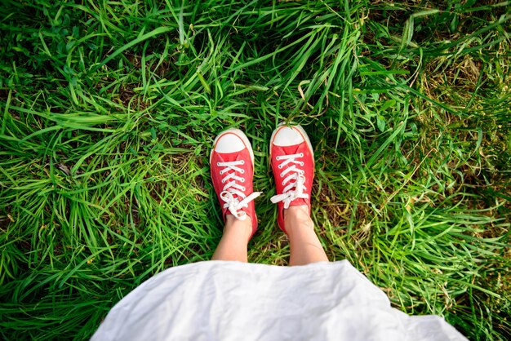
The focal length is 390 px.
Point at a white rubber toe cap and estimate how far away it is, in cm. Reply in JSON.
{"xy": [229, 143], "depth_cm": 114.8}
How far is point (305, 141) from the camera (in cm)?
117.8
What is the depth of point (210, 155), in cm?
116.2
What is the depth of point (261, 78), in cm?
111.2
